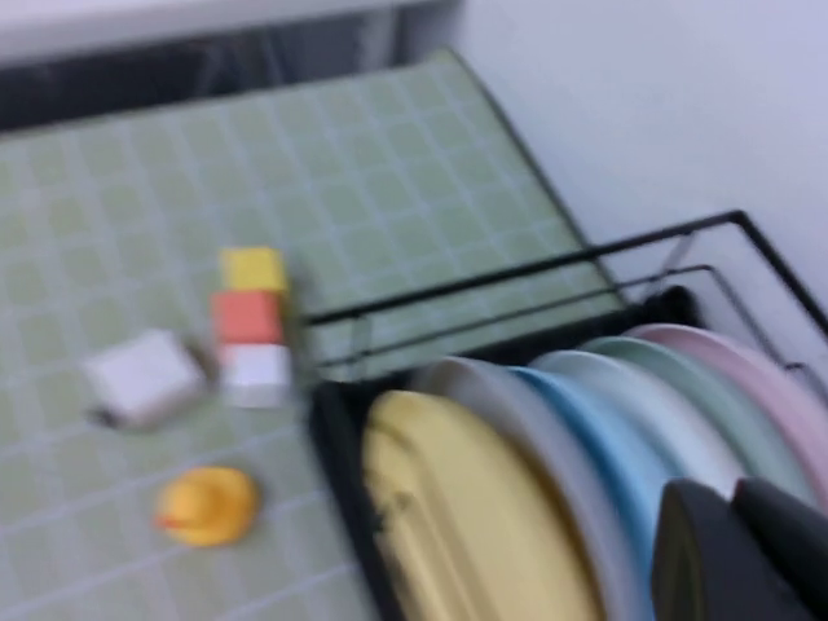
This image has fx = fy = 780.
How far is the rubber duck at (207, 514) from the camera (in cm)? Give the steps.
Physical span: about 4.7 cm
Endpoints: (207, 467), (207, 545)
Apparent span = 545 - 467 = 78 px
Depth = focal length * physical span / apparent span = 780 * 4.7 / 78 = 47.0 cm
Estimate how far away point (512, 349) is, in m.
0.546
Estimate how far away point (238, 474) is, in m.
0.489
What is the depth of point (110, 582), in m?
0.463
